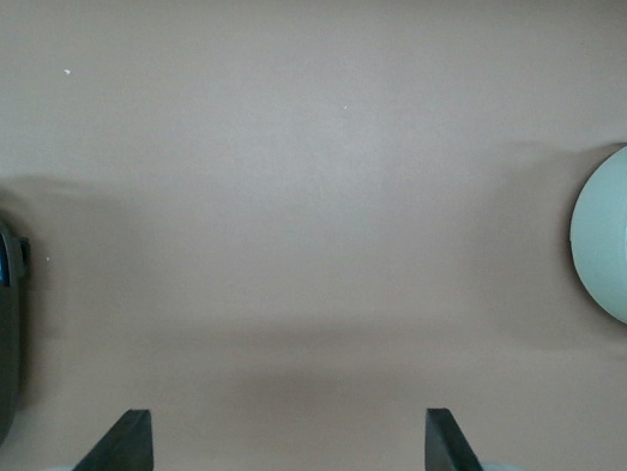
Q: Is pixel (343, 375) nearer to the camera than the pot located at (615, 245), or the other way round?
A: The pot located at (615, 245).
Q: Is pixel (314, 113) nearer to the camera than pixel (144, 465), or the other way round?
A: Pixel (144, 465).
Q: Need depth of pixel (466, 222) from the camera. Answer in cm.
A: 60.5cm.
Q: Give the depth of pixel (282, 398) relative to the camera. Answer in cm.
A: 62.2cm.
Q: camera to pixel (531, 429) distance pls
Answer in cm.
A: 61.5cm.
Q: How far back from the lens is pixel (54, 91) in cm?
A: 60.9cm.
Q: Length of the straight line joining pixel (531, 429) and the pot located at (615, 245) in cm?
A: 28.1cm.
